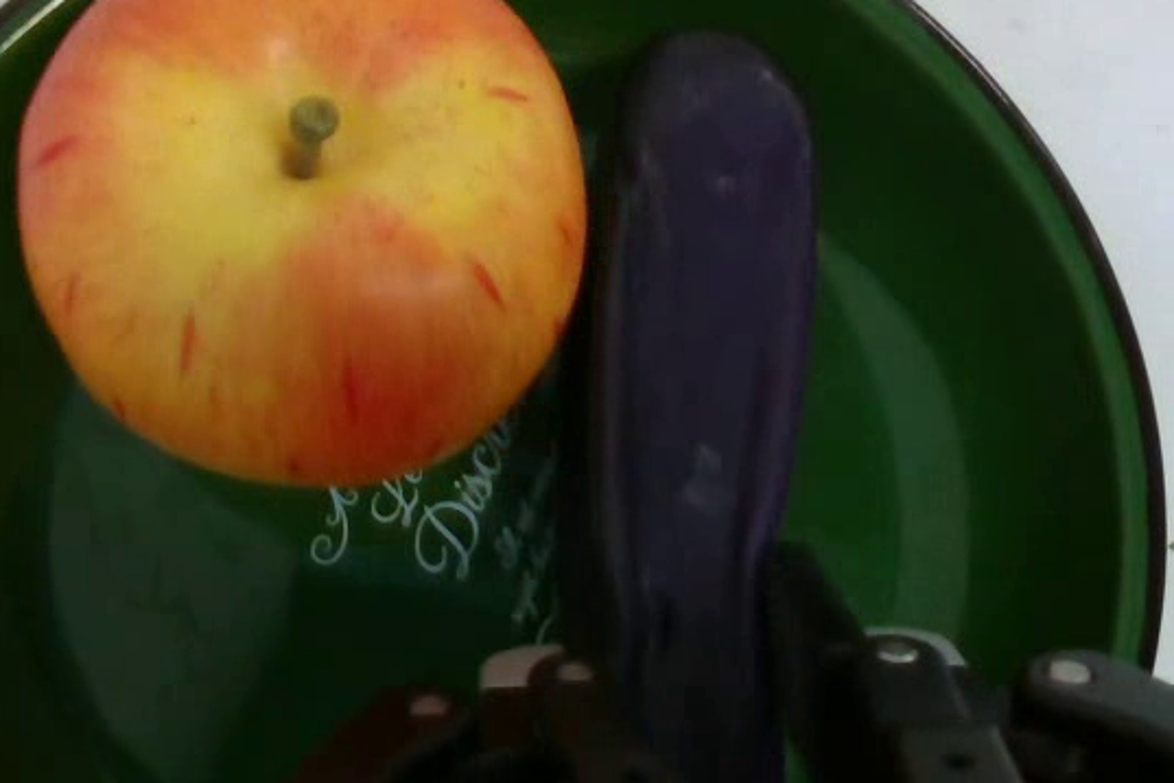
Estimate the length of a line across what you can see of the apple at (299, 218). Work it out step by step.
Physical span ≈ 7.8 cm
Opposite edges: (18, 218), (584, 218)
Apparent span = 584 - 18 = 566 px
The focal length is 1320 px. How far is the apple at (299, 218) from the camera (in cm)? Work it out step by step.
Distance = focal length × physical span / apparent span = 1320 × 7.8 / 566 = 18.2 cm
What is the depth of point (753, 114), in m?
0.21
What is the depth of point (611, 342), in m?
0.20
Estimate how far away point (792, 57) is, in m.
0.23
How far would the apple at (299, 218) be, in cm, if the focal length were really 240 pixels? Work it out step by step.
Distance = focal length × physical span / apparent span = 240 × 7.8 / 566 = 3.3 cm
